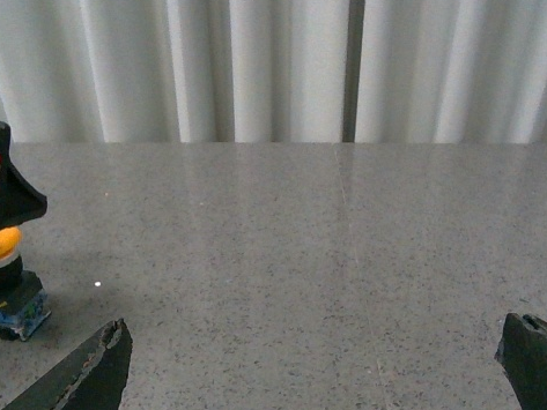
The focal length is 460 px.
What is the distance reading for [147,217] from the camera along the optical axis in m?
0.476

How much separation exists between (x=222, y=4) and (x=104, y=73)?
0.190 m

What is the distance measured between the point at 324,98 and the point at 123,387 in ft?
2.034

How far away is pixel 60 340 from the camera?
315 millimetres

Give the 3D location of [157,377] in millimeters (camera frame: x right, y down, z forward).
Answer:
(-74, 111, 288)

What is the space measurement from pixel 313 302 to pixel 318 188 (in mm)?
206

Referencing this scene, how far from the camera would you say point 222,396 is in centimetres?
27.5

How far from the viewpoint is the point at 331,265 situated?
15.80 inches

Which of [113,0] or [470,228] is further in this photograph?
[113,0]

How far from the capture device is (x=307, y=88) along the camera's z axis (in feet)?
2.208

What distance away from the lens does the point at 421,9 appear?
0.627 meters

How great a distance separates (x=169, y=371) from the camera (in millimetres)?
292

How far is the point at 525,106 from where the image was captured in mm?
666

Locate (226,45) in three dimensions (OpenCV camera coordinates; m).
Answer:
(-0.067, -0.223, 0.654)

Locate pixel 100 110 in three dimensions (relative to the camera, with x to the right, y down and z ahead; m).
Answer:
(-0.257, -0.140, 0.682)

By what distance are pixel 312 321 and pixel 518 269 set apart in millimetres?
195

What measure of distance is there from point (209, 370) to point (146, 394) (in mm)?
42

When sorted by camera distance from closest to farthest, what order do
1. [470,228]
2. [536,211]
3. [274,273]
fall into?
[274,273]
[470,228]
[536,211]

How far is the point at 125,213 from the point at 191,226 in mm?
79

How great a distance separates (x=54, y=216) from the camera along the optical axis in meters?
0.478

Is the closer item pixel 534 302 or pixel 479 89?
pixel 534 302

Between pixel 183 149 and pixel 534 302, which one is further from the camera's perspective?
pixel 183 149

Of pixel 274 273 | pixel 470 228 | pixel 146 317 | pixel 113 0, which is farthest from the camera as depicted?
pixel 113 0
